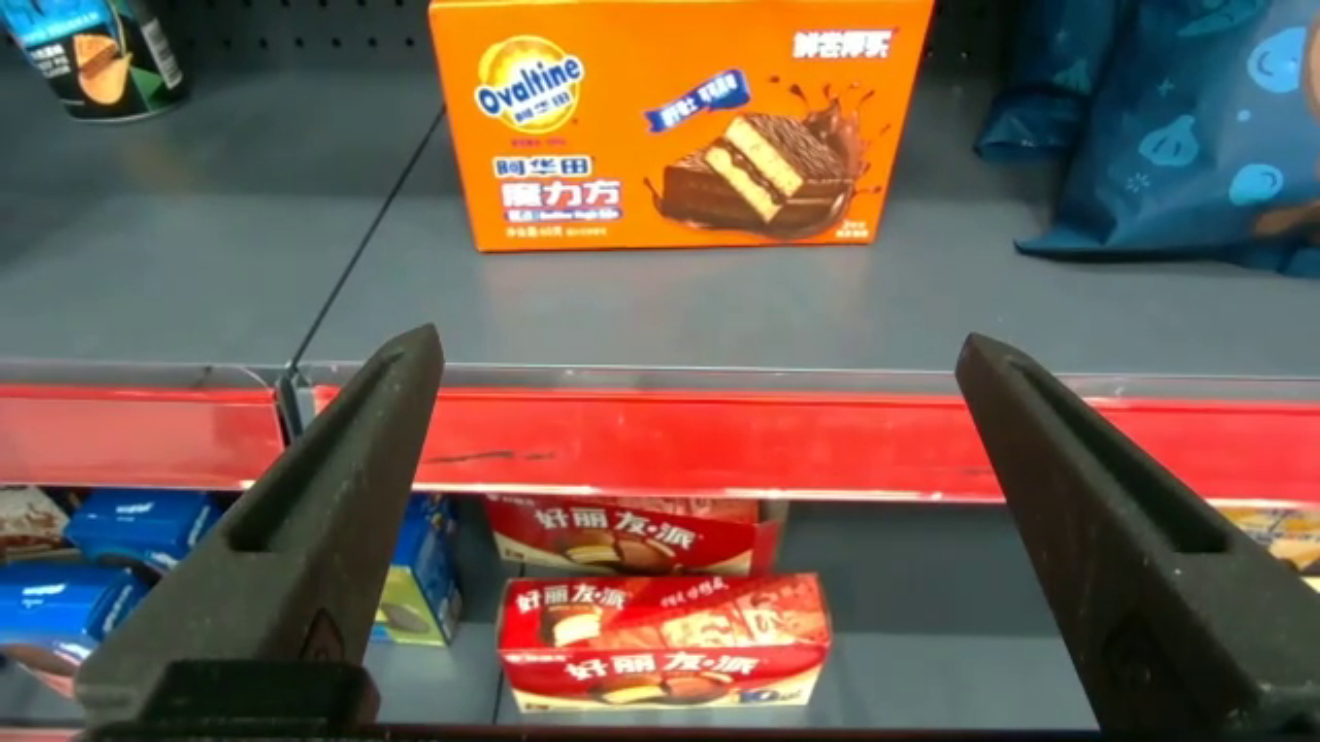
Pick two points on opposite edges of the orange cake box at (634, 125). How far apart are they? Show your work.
Actual size: about 17.1 cm
Edges: (450, 125), (902, 125)
Apparent size = 902 - 450 = 452 px
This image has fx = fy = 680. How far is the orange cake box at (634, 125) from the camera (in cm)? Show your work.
Depth = focal length * actual size / apparent size = 680 * 17.1 / 452 = 25.7 cm
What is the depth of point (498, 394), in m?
0.236
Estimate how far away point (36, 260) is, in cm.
29.6
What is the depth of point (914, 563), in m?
0.618
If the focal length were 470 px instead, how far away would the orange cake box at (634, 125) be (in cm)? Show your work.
Depth = focal length * actual size / apparent size = 470 * 17.1 / 452 = 17.8 cm
